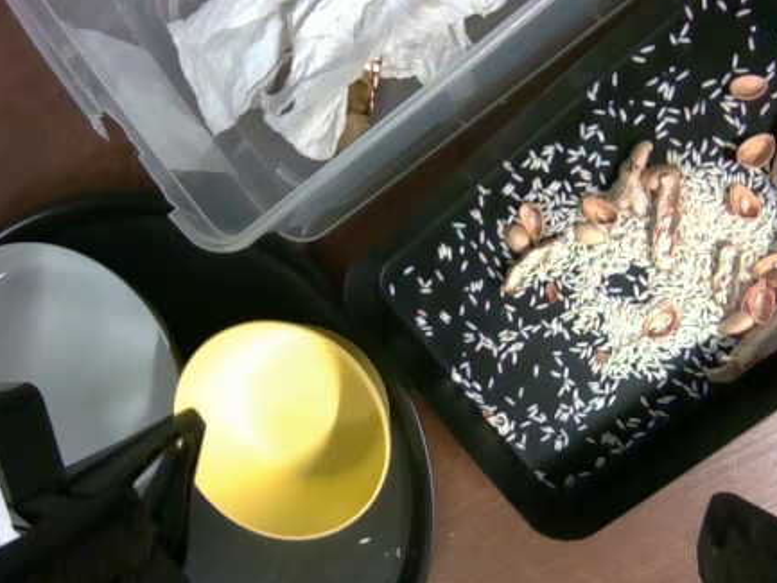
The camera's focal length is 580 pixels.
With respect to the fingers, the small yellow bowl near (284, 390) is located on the left.
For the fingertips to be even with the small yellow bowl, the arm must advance 223 millimeters.
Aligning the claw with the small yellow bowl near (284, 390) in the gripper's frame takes 82 millimeters left and 118 millimeters down.
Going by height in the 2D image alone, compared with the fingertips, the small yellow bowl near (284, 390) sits higher.
